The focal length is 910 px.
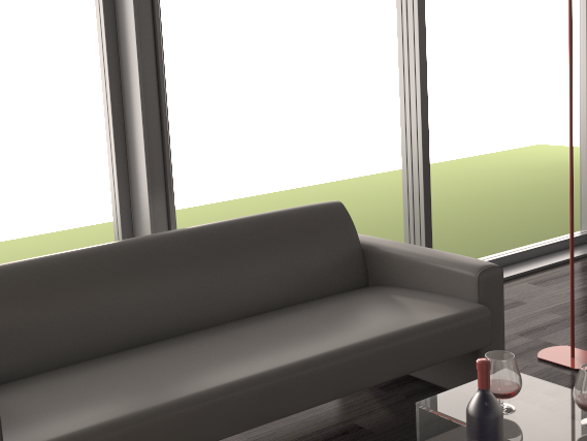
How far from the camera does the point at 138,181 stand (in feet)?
12.3

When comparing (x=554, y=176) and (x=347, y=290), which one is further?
(x=554, y=176)

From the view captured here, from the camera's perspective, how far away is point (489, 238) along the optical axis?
6.20m

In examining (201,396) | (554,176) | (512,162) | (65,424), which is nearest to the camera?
(65,424)

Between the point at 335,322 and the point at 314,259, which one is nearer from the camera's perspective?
the point at 335,322

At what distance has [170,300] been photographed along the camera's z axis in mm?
3290

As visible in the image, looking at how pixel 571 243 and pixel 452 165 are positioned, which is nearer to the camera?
pixel 571 243

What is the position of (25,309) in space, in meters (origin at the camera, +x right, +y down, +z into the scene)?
(-0.89, 0.29, 2.98)

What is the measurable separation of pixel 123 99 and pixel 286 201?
4.19 meters

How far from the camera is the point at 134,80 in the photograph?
365cm

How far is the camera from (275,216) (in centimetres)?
368

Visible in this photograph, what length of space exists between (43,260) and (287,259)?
3.22 feet

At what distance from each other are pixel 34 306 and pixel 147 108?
1040 millimetres

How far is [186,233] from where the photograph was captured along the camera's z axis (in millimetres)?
3427

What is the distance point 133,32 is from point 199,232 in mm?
858

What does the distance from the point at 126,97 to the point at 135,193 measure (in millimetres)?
403

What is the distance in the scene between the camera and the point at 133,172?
3784 millimetres

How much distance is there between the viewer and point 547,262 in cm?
544

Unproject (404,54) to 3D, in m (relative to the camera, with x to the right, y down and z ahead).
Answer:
(0.57, -0.86, 4.75)

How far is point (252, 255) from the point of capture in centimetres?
353

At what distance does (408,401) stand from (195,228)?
3.45 ft

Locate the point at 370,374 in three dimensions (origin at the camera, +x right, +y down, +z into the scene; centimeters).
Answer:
(25, 50, 302)

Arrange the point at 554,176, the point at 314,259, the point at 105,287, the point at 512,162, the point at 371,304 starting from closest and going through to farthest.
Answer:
the point at 105,287 < the point at 371,304 < the point at 314,259 < the point at 554,176 < the point at 512,162
